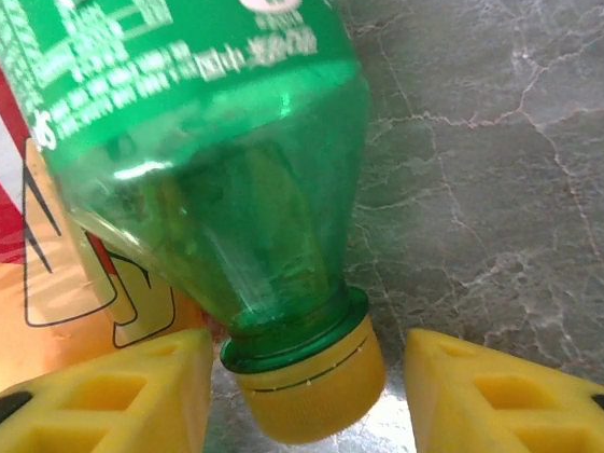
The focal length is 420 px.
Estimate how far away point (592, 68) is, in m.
0.081
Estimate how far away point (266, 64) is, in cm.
6.3
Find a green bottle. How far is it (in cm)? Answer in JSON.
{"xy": [196, 97], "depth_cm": 5.9}
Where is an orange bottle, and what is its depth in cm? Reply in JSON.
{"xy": [24, 345], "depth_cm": 8.2}
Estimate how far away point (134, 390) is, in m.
0.071
